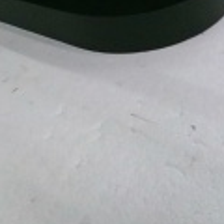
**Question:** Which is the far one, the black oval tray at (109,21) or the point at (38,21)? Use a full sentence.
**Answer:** Comparing the black oval tray at (109,21) with the point at (38,21), the object at greater depth is the point at (38,21).

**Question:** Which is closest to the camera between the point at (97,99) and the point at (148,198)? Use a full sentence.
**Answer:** Weighing the point at (97,99) against the point at (148,198) for camera distance, the nearer is the point at (148,198).

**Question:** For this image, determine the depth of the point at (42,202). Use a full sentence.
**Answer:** The depth of the point at (42,202) is 7.9 inches.

